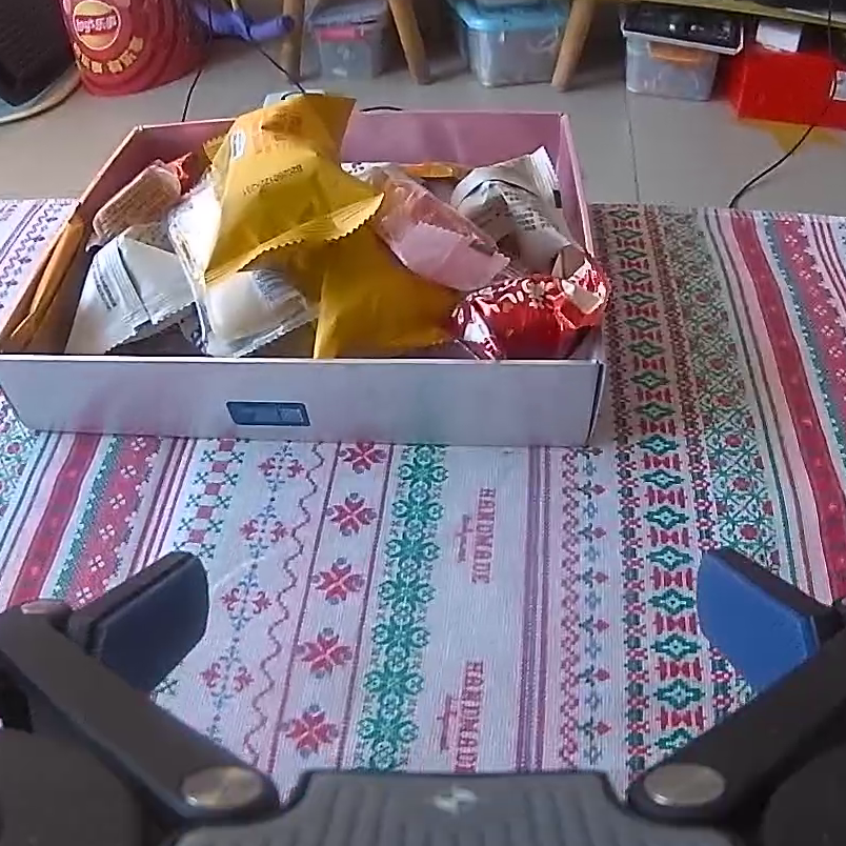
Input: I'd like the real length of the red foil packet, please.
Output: I'd put the red foil packet at 58 millimetres.
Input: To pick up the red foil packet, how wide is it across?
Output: 31 millimetres
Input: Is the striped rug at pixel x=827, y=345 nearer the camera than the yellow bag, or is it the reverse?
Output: The yellow bag is the nearer one.
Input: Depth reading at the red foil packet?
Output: The camera is 284 millimetres from the red foil packet.
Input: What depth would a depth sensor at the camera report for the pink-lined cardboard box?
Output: Roughly 296 millimetres.
